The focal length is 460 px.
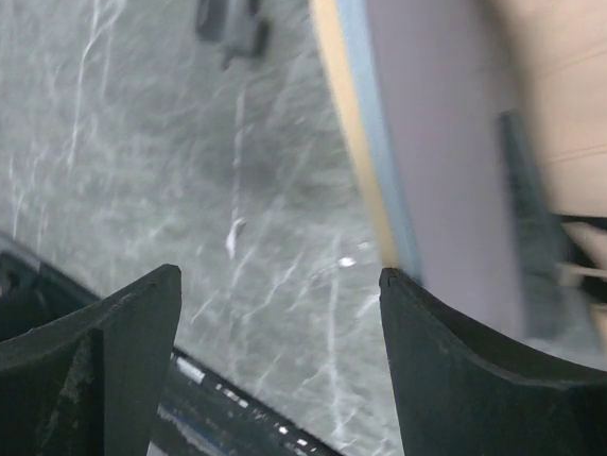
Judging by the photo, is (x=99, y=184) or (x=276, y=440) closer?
(x=276, y=440)

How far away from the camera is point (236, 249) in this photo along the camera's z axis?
1.009ft

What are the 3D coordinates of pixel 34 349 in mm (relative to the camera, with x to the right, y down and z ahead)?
(-46, 21, 78)

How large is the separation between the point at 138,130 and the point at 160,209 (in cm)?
6.0

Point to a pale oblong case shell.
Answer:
(433, 144)

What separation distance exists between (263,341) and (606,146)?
24.1 centimetres

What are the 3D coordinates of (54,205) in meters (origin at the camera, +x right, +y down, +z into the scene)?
(-0.240, -0.022, 0.438)

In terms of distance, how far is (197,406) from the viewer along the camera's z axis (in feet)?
1.26

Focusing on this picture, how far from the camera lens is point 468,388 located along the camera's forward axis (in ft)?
0.24

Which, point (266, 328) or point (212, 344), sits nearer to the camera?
point (266, 328)

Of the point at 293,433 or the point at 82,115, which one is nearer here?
the point at 293,433

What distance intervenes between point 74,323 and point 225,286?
232mm

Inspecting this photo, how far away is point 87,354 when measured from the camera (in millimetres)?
83

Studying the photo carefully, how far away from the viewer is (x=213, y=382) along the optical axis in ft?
1.19

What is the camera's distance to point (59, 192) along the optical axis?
42.6 cm

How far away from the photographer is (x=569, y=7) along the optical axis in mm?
132

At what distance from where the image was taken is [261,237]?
29.2 cm

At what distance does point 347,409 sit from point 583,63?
231 millimetres
